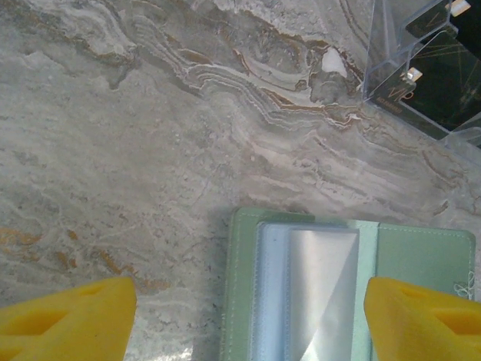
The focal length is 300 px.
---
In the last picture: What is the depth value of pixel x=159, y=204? About 13.4 centimeters
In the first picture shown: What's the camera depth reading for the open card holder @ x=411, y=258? About 17.4 centimeters
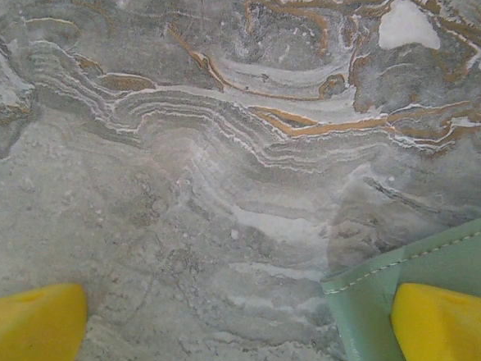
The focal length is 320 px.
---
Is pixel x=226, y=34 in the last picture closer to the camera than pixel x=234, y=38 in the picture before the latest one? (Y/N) Y
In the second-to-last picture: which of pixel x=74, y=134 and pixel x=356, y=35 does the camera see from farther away Pixel x=356, y=35
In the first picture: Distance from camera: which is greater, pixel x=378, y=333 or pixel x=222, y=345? Pixel x=222, y=345
